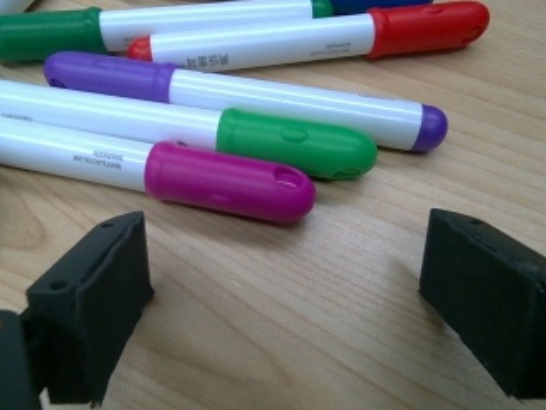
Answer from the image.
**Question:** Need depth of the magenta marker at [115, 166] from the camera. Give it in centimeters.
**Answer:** 10.7

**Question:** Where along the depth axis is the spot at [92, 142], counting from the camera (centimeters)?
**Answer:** 10.8

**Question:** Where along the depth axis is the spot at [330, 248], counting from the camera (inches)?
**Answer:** 4.4

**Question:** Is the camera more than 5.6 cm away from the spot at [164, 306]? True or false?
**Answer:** True

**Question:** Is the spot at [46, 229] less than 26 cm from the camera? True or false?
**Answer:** True

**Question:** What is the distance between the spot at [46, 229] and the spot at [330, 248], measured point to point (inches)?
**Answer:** 3.4

